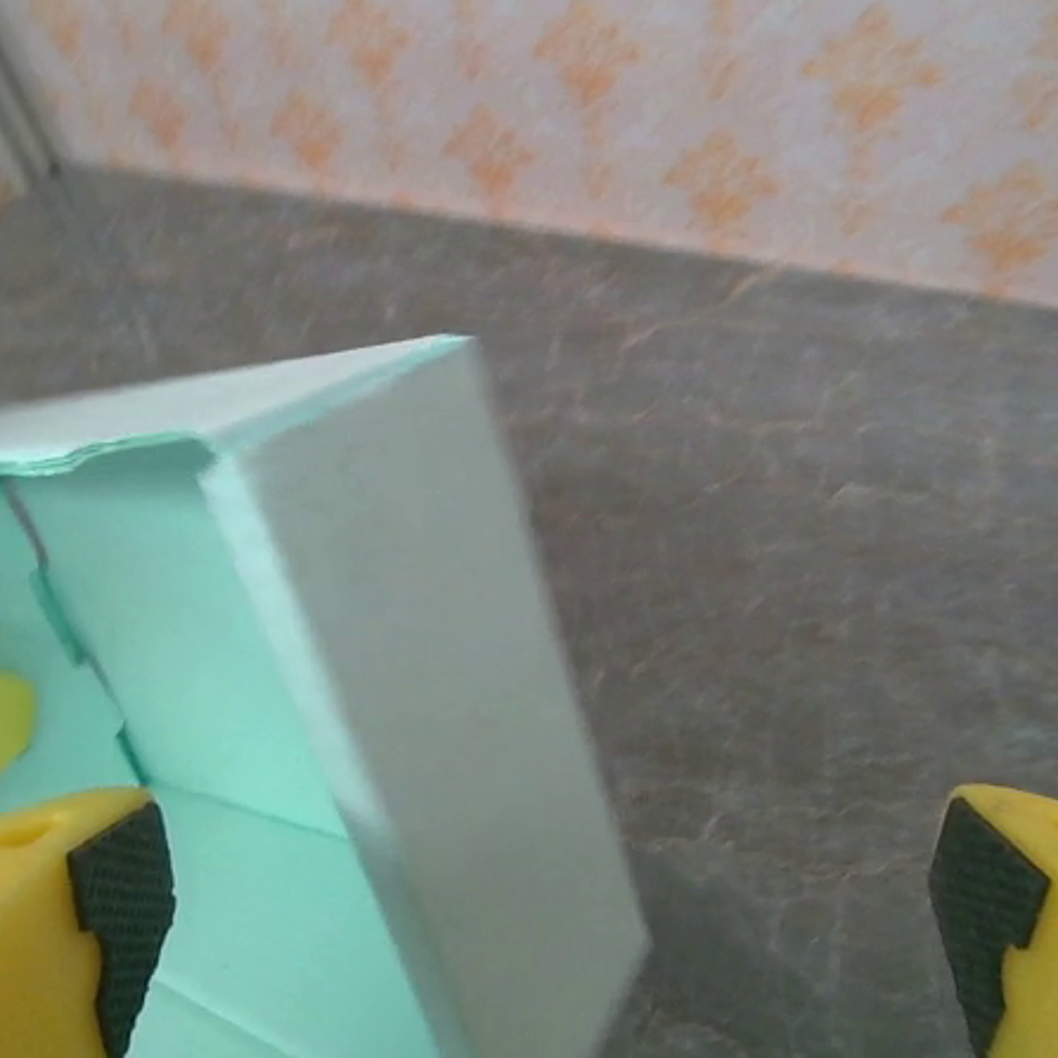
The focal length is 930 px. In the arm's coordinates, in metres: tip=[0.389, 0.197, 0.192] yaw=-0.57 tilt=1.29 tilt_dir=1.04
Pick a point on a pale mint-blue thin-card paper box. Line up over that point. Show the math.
Pale mint-blue thin-card paper box: at (261, 583)
Going straight down, the gripper lands at: (600, 1028)
Error right in the picture ≈ -0.027 m
Error up in the picture ≈ 0.017 m
Picture right, in the arm's axes = (cos(yaw), sin(yaw)) = (cos(-0.57), sin(-0.57)) = (0.842, -0.540)
Picture up, in the arm's axes = (-sin(yaw), cos(yaw)) = (0.540, 0.842)
Move = error right · picture right + error up · picture up = -0.027 · (0.842, -0.540) + 0.017 · (0.540, 0.842) = (-0.014, 0.029) m
New position = tip + move = (0.389, 0.197) + (-0.014, 0.029) = (0.375, 0.226) m
Distance to move = √((-0.014)² + 0.029²) = 0.032 m
Lined up already (within 0.02 m)? 0.032 ≥ 0.02, so no
